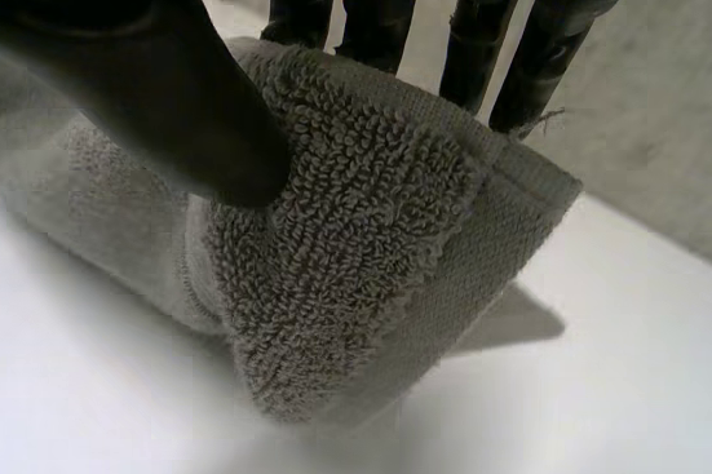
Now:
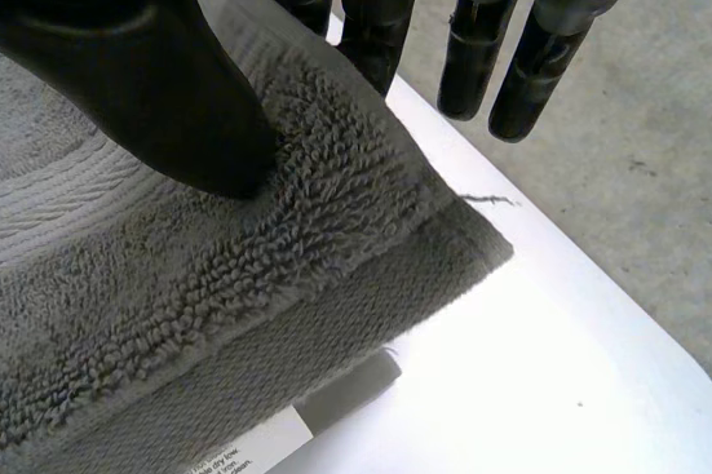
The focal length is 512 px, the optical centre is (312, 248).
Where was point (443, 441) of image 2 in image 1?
out of view
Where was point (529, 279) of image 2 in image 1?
out of view
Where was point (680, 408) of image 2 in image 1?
out of view
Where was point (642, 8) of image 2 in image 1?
out of view
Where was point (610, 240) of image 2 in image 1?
out of view
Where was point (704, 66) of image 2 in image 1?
out of view
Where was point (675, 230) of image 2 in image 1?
out of view
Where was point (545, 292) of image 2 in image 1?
out of view
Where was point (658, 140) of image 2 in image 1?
out of view
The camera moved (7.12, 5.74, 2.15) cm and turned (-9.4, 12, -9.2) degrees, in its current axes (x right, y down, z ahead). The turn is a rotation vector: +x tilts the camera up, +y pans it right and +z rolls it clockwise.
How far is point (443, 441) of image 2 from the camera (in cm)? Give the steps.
In image 1: out of view, so can't triangulate
Depth by eye ≈ 26.3 cm
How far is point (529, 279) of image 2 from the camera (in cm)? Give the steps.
In image 1: out of view, so can't triangulate
Depth by eye ≈ 45.8 cm
